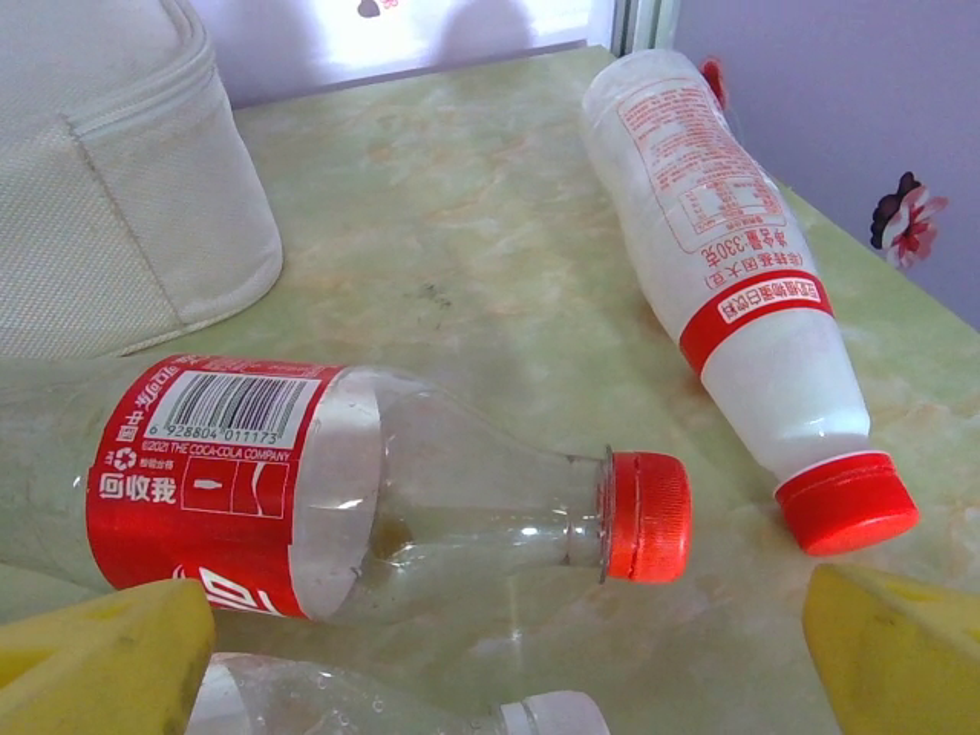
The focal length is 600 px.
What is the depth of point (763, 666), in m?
0.15
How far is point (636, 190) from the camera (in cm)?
21.9
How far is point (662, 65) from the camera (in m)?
0.24
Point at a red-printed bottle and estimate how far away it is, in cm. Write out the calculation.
Position in the image: (339, 493)
Edge pixels: (333, 620), (351, 368)
Apparent span = √((351 - 333)² + (620 - 368)²) = 253 px
True span ≈ 5.6 cm
Distance = focal length × true span / apparent span = 600 × 5.6 / 253 = 13.3 cm
